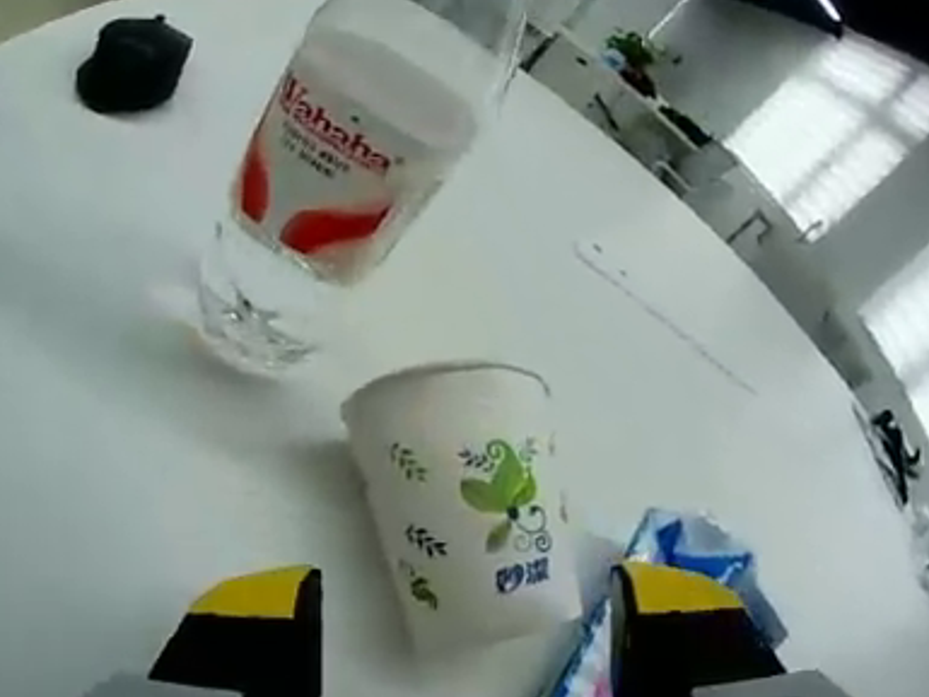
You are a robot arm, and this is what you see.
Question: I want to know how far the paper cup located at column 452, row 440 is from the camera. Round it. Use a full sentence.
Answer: The camera sees the paper cup located at column 452, row 440 at a depth of 15 centimeters.

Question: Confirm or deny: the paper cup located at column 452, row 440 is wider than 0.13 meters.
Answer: No.

